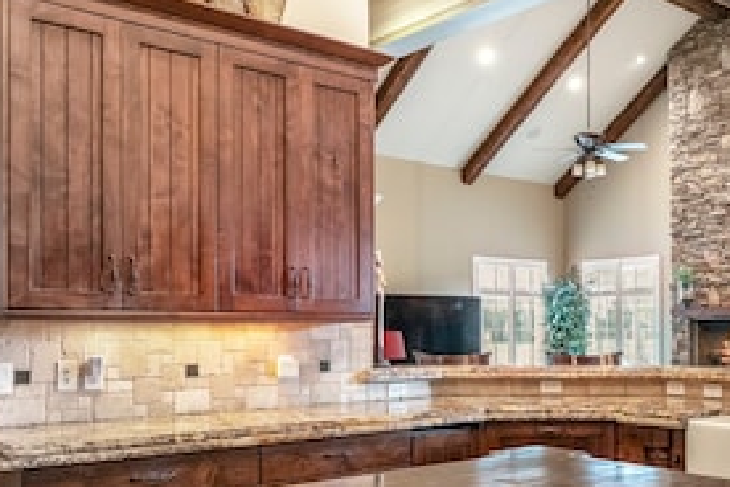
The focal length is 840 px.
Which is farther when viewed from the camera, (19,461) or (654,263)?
(654,263)

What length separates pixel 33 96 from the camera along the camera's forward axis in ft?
10.9

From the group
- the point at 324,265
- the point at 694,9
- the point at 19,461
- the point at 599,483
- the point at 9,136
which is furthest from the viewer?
the point at 694,9

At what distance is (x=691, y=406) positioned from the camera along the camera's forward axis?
3759 mm

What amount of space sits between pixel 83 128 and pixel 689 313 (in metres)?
7.50

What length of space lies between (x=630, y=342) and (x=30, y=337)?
8.33m

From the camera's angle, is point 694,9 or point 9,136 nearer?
point 9,136

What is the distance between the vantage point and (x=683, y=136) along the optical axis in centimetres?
965

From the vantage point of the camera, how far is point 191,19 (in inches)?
143

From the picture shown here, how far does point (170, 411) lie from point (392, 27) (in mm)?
3387

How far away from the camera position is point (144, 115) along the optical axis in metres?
3.50

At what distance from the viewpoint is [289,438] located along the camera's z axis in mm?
3226

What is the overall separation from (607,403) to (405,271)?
6232 millimetres

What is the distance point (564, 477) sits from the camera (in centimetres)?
200

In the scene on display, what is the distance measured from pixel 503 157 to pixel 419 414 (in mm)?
7498

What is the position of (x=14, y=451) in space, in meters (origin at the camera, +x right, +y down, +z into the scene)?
(-1.05, 0.66, 2.81)

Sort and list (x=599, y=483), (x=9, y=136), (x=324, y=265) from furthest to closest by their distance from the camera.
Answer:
(x=324, y=265), (x=9, y=136), (x=599, y=483)

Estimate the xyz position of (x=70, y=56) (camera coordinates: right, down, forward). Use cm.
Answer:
(-99, -63, 339)

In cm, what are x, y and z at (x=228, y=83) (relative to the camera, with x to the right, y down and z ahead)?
(-50, -62, 370)

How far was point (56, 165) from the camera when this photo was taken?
131 inches

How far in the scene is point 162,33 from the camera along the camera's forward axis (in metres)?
3.57

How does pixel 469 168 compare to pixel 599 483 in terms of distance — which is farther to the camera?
pixel 469 168

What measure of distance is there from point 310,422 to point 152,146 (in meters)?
1.20
